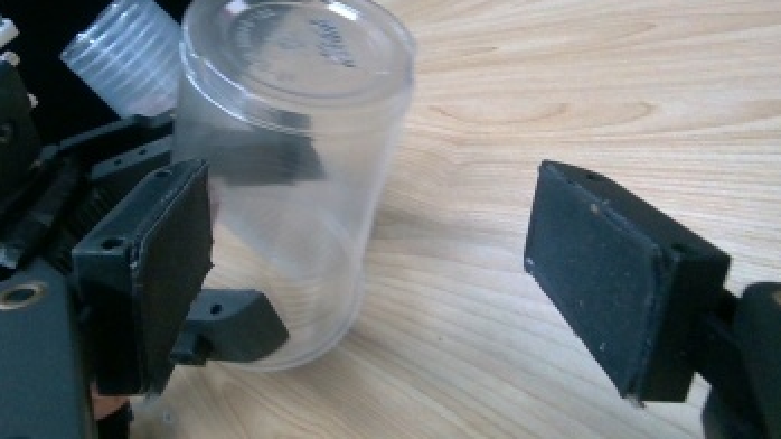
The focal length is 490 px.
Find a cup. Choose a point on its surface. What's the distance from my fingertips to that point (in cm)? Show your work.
Where the fingertips would meet: at (359, 207), depth ≈ 11.2 cm
Cup: at (121, 54), depth ≈ 21.7 cm
Forward = object depth - fingertip depth = 21.7 - 11.2 = 10.5 cm
Right of the fingertips ≈ -9.8 cm
Down from the fingertips ≈ -6.0 cm
Distance = sqrt(forward^2 + right^2 + down^2) = sqrt(10.5^2 + (-9.8)^2 + (-6.0)^2) = 15.6 cm
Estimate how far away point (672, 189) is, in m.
0.200
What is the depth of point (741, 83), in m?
0.212
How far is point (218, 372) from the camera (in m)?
0.295
